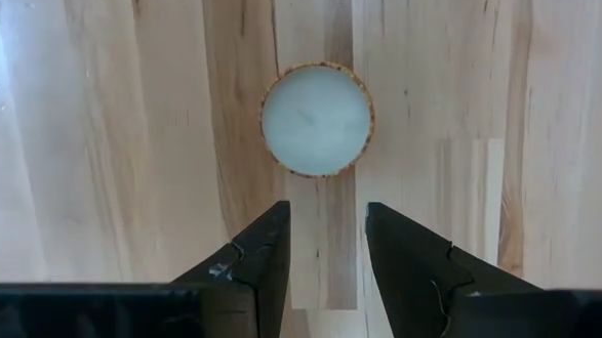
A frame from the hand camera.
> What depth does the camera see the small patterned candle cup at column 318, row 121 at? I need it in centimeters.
17.1 centimeters
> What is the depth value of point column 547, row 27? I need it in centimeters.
18.4 centimeters
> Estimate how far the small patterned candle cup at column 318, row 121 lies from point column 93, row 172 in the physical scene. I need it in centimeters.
16.2 centimeters
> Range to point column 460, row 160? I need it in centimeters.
20.3 centimeters
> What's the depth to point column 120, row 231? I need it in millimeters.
231 millimeters
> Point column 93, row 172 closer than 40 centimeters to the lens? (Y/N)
Y
